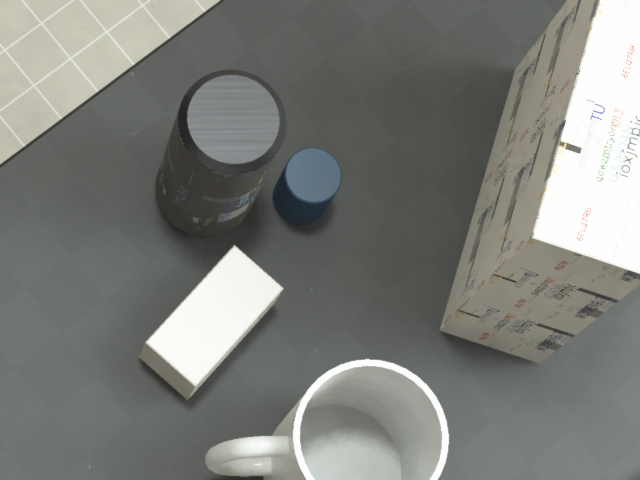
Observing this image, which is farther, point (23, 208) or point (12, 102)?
point (12, 102)

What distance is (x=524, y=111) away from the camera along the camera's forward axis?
4.131ft

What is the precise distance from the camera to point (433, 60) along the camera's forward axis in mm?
1343

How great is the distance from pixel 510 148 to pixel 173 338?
20.1 centimetres

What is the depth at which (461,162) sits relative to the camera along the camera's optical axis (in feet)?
4.368

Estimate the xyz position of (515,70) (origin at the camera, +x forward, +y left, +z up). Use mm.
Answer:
(1346, -108, 94)

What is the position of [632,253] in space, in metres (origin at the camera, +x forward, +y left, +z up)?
(1.110, -0.143, -0.006)

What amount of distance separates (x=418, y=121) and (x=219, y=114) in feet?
0.616

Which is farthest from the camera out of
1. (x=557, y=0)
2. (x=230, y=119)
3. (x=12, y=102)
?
(x=12, y=102)

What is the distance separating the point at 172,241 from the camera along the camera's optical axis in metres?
1.296

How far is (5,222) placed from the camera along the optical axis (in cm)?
128.4

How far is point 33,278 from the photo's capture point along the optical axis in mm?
1280

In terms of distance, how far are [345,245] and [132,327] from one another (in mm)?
124

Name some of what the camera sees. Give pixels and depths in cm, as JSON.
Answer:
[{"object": "mug", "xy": [348, 431], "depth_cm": 128.2}, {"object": "can", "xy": [219, 152], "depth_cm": 117.2}]

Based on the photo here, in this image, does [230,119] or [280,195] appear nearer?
[230,119]

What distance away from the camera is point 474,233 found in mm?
1295

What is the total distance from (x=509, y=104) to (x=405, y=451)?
20.2cm

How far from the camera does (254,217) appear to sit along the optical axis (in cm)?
130.6
